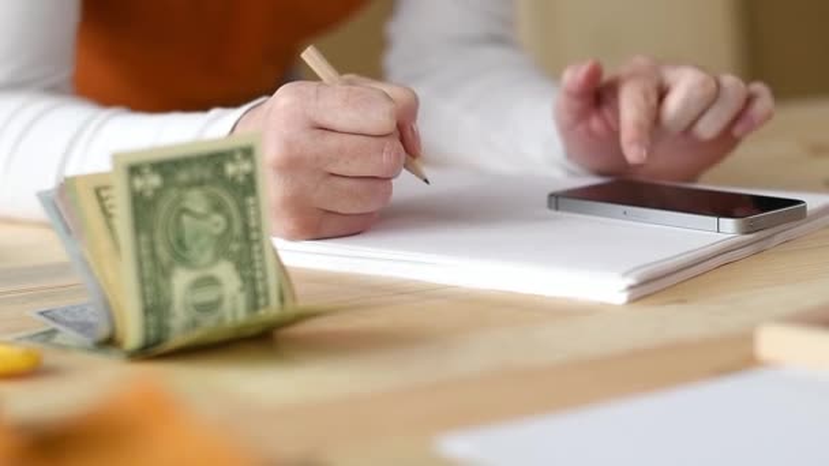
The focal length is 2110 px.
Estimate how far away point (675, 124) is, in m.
1.103
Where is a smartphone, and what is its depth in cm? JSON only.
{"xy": [678, 205], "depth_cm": 95.9}
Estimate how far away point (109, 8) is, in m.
1.332
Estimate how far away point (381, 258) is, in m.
0.894
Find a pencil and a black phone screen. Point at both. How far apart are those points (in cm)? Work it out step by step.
Pencil: at (333, 79), depth: about 93.7 cm
Black phone screen: at (678, 199), depth: about 97.5 cm
Difference in the image plane: about 16.6 cm
Depth difference = 97.5 - 93.7 = 3.8 cm
Total distance = sqrt(difference in the image plane^2 + depth difference^2) = sqrt(16.6^2 + 3.8^2) = 17.0 cm
